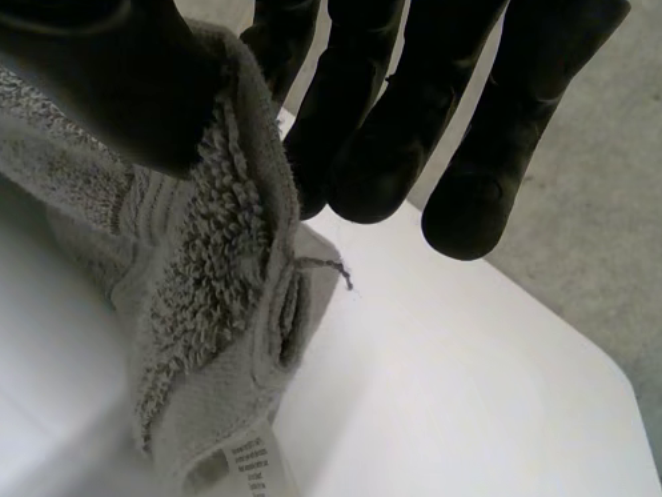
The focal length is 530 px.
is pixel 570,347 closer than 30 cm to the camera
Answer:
Nope
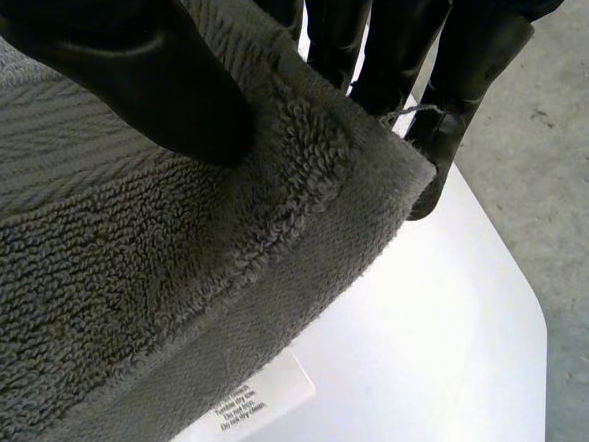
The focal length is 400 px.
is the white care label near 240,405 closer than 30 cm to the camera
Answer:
Yep
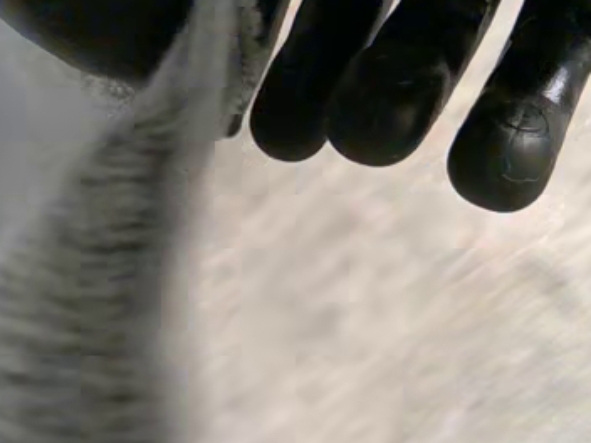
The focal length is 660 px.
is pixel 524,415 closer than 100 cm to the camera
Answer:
Yep
